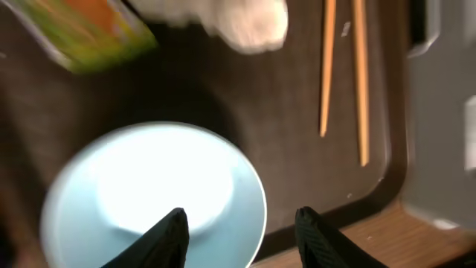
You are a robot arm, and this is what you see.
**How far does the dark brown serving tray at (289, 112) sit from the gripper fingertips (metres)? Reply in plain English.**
Right now, the dark brown serving tray at (289, 112) is 0.121 metres from the gripper tips.

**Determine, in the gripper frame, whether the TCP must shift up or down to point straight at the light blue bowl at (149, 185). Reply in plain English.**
To aim directly at the light blue bowl at (149, 185), the end effector must shift, in its own frame, down.

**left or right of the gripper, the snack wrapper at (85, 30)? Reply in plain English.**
The side of the gripper that the snack wrapper at (85, 30) is on is the left.

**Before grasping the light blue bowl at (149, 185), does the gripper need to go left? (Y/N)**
Y

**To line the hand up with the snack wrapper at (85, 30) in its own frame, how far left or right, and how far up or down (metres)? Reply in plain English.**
The in-plane displacement from the gripper axis to the snack wrapper at (85, 30) amounts to 0.092 metres to the left and 0.065 metres up.

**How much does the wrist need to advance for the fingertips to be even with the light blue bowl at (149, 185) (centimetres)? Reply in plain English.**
The forward offset of the light blue bowl at (149, 185) from the gripper's fingertips along the tool axis is 7.1 centimetres.

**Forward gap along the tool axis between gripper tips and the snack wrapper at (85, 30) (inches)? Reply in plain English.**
The approach depth from the fingertips to the snack wrapper at (85, 30) is about 3.4 inches.

